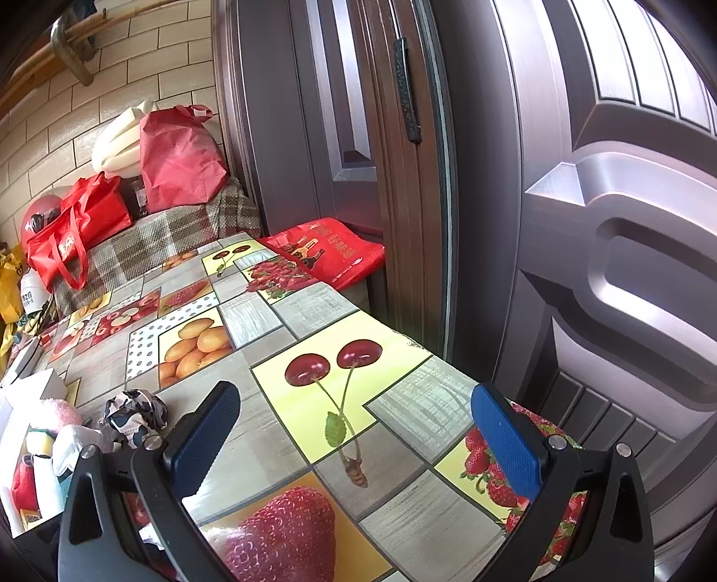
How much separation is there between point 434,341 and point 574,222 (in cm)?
27.5

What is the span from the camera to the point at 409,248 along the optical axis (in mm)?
378

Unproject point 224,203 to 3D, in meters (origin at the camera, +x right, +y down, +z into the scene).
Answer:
(-0.361, -0.275, 0.669)

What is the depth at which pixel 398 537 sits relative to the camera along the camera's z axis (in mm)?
106

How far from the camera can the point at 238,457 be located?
162mm

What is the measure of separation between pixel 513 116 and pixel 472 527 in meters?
0.43

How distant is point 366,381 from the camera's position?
0.21m

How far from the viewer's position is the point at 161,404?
190 mm

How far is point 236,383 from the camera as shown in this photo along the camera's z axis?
0.23m

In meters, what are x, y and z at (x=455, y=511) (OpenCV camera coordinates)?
(0.055, 0.114, 0.111)

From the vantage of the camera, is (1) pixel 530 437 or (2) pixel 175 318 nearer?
(1) pixel 530 437

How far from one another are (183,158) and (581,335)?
0.96 m

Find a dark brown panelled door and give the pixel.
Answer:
[605,223]

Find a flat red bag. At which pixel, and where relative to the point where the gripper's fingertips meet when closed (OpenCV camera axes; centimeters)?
(327, 254), offset (-7.2, -16.1, 56.5)

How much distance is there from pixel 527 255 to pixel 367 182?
1.335 ft

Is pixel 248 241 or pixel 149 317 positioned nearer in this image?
pixel 149 317

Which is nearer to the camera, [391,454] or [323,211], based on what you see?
[391,454]

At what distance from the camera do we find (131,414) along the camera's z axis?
158 millimetres

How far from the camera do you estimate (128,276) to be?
0.61m
